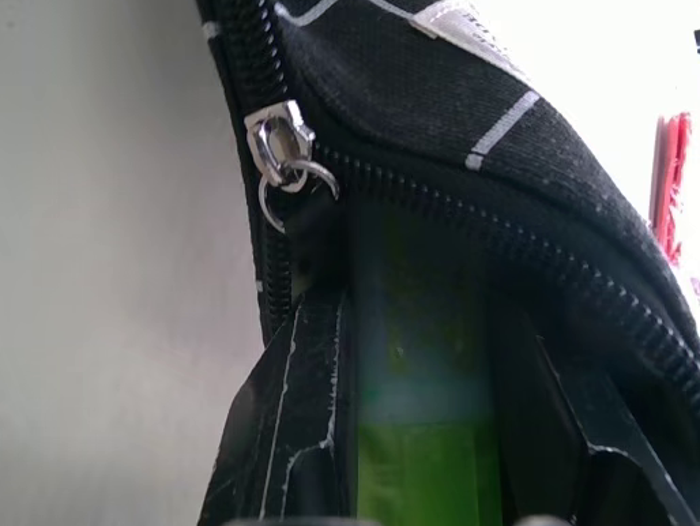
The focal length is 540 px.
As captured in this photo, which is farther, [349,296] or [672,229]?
[672,229]

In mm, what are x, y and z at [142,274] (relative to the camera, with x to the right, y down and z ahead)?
(-40, 2, 106)

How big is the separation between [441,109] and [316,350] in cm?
3.8

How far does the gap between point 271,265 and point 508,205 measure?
38mm

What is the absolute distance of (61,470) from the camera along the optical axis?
0.098 meters

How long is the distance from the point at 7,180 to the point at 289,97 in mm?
51

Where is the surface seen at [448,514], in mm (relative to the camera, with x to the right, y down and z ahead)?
(15, 38, 82)

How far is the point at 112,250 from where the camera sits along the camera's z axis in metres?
0.102

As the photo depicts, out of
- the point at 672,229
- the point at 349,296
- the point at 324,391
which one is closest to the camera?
the point at 324,391

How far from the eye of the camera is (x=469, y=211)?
0.227 ft

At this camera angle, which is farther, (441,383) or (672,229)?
(672,229)

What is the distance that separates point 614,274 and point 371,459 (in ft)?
0.154

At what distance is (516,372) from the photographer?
0.075m

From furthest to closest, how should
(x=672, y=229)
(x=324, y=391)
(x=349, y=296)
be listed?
(x=672, y=229)
(x=349, y=296)
(x=324, y=391)

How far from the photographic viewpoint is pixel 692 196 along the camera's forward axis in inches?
15.58

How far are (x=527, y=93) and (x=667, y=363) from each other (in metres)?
0.042

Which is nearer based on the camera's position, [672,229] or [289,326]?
[289,326]

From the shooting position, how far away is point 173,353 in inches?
4.44

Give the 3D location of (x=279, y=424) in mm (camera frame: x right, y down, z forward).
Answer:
(-8, 18, 61)

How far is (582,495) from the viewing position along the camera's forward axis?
0.061m

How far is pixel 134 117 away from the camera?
0.102m

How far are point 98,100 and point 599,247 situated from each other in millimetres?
88

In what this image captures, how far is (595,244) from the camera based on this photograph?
6.6 centimetres
